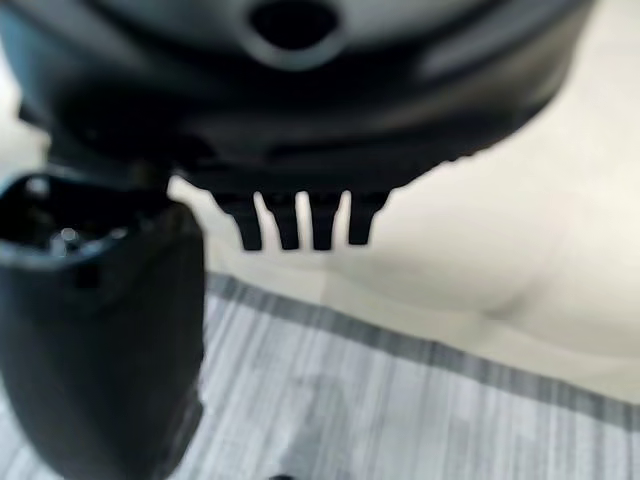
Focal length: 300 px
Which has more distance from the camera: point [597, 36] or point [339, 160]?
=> Point [597, 36]
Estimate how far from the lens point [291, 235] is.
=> 127 mm
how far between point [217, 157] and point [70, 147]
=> 29 mm
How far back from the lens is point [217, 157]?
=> 63 mm
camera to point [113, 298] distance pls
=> 63 mm
